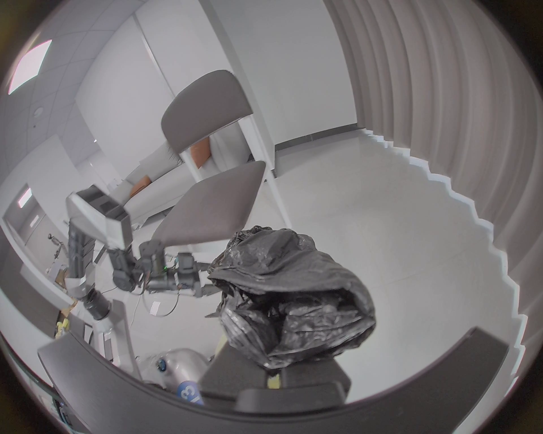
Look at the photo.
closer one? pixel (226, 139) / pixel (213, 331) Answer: pixel (213, 331)
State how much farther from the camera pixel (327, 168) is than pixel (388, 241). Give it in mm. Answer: approx. 547 millimetres
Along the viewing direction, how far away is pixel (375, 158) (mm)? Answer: approx. 930 millimetres
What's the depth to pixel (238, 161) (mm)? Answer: approx. 1269 millimetres
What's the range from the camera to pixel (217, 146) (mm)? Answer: approx. 1128 millimetres
